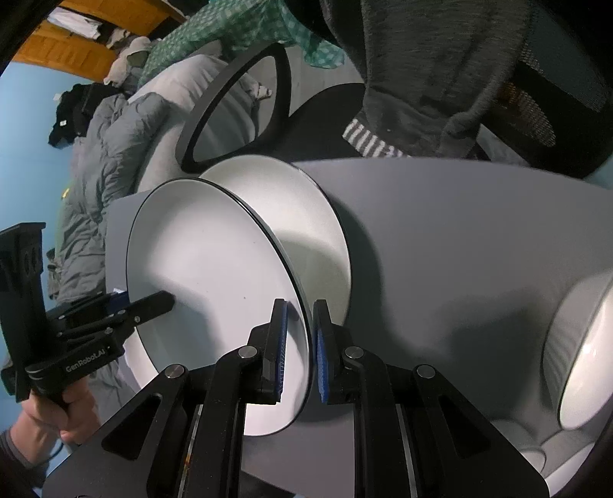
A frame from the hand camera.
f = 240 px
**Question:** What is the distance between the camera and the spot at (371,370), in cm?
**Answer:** around 6.6 centimetres

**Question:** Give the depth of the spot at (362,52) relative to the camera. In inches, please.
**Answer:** around 9.6 inches

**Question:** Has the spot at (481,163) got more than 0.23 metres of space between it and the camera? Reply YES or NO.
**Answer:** NO

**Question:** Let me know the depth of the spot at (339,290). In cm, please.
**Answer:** around 13.0 centimetres

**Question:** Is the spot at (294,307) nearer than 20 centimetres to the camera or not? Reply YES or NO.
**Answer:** YES

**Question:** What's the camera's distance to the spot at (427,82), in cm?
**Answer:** around 21.4 centimetres

